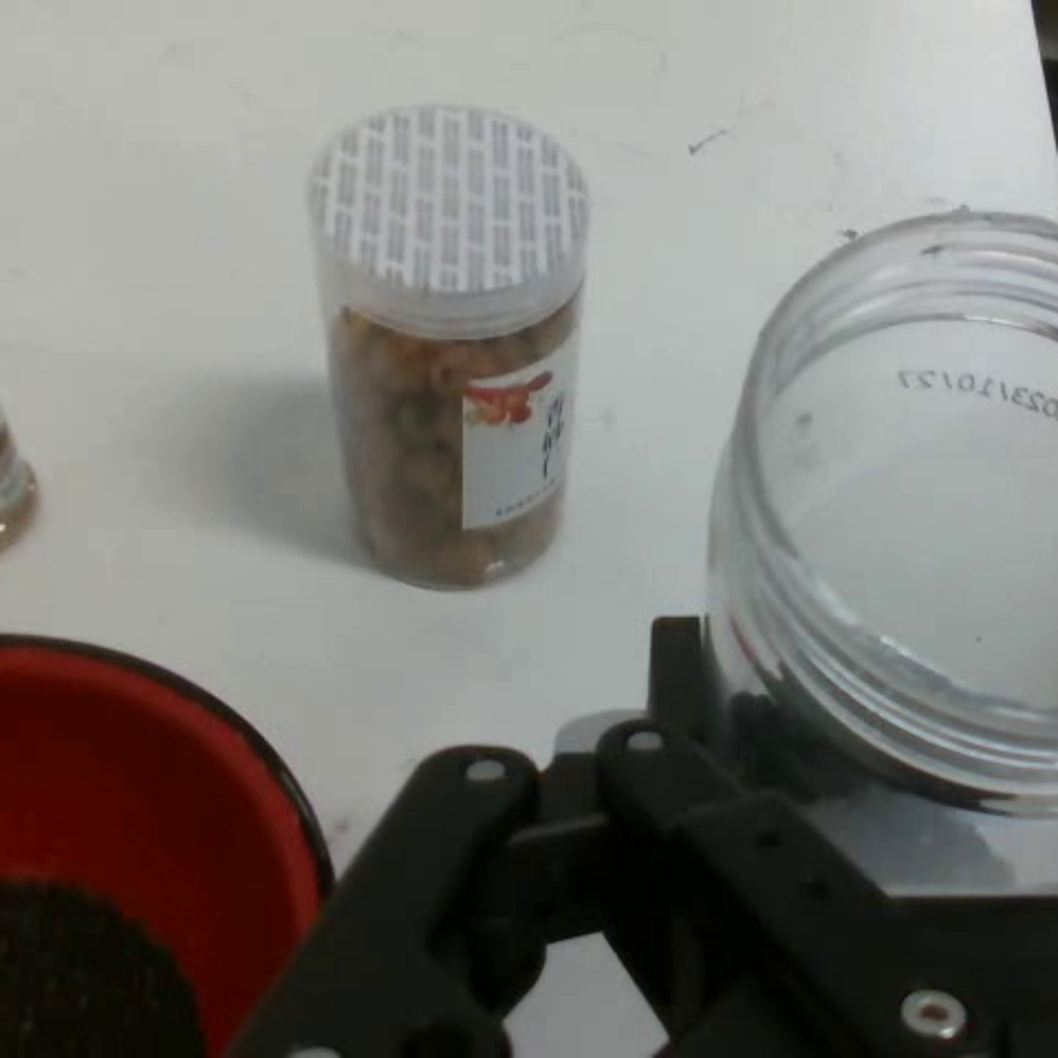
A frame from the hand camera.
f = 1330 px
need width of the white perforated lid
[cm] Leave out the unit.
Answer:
6.1
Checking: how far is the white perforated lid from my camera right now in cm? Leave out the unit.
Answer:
30.2
